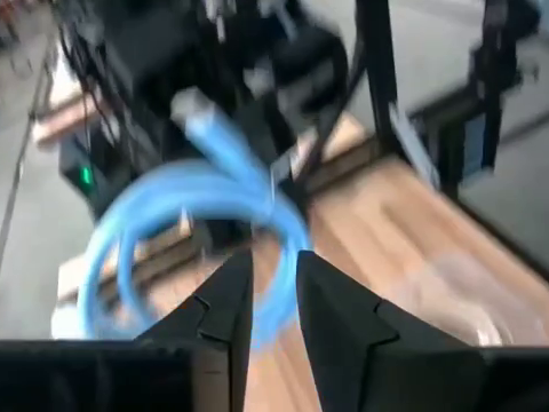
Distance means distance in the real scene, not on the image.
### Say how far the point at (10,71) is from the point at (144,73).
About 6461 millimeters.

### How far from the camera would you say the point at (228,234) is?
About 712 millimeters.

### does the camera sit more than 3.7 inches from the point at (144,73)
Yes.

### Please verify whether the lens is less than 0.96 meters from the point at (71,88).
No.

